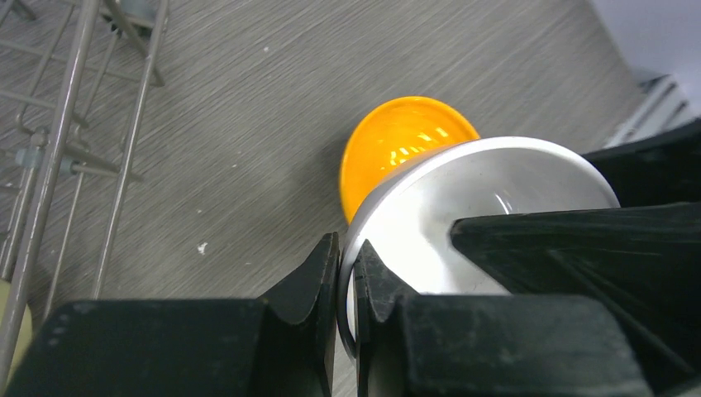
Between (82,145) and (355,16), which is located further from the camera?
(355,16)

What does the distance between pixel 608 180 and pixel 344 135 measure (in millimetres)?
209

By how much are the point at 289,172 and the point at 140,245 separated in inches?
4.94

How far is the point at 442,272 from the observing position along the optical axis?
0.574ft

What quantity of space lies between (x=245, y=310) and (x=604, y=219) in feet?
0.381

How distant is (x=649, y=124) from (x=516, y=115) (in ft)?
0.710

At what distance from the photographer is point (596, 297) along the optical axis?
4.60 inches

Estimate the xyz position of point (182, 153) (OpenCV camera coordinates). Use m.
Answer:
(-0.131, -0.036, 0.278)

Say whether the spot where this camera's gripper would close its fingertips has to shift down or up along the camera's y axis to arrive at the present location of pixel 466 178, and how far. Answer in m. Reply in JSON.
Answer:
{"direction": "up", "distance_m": 0.027}

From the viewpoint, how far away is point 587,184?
0.424 ft

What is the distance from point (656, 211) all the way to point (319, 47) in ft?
0.923

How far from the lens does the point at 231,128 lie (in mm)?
290

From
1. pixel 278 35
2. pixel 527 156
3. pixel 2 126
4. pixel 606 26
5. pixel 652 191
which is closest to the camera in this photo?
pixel 527 156

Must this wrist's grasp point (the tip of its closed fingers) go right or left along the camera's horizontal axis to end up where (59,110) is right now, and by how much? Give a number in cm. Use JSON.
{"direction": "left", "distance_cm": 9.3}

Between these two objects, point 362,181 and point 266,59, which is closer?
point 362,181

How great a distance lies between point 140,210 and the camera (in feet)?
0.873

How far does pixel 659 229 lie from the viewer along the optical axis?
0.098m

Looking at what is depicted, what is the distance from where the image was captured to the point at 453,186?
0.519ft

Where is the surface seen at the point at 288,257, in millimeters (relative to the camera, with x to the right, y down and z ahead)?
(-52, 49, 299)

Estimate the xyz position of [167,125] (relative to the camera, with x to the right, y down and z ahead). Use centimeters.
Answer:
(-14.2, -5.7, 27.5)

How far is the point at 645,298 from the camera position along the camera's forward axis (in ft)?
0.358

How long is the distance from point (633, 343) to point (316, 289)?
102mm

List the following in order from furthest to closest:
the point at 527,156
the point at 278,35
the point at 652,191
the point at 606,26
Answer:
1. the point at 606,26
2. the point at 278,35
3. the point at 652,191
4. the point at 527,156

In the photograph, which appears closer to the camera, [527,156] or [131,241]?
[527,156]

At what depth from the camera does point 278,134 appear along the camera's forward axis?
30.2 centimetres

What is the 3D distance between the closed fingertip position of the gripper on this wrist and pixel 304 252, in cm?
16.0

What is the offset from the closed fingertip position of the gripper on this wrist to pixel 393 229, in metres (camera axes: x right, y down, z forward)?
(0.023, -0.005, 0.013)
